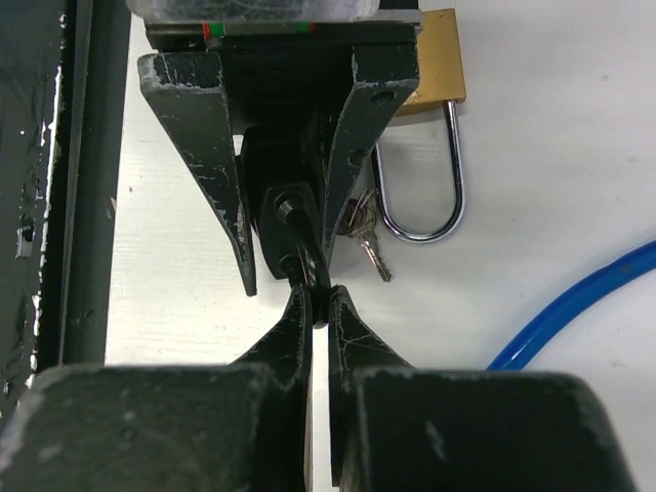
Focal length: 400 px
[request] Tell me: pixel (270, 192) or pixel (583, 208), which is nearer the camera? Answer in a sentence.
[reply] Pixel (270, 192) is nearer.
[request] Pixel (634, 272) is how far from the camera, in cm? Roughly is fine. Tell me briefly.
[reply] About 18 cm from the camera.
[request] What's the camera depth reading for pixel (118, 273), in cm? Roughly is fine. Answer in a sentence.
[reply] I'd estimate 24 cm.
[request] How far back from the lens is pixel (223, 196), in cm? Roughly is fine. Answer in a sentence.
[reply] It's roughly 15 cm from the lens.
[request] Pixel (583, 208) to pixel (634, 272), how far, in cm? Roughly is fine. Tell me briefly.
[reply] Roughly 4 cm.
